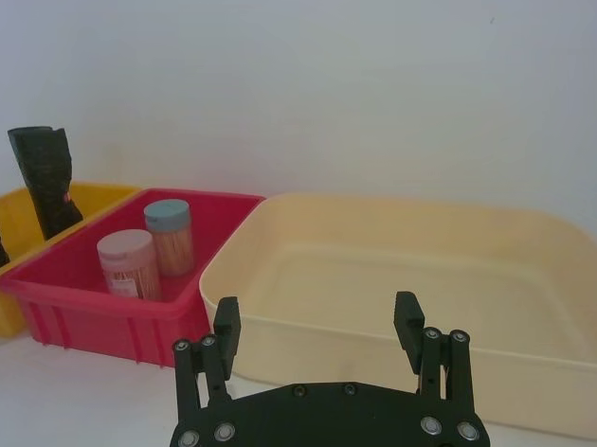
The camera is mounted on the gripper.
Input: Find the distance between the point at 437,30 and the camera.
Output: Around 16.1 inches.
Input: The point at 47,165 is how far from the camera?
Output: Around 16.6 inches.
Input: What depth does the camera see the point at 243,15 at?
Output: Around 17.9 inches.
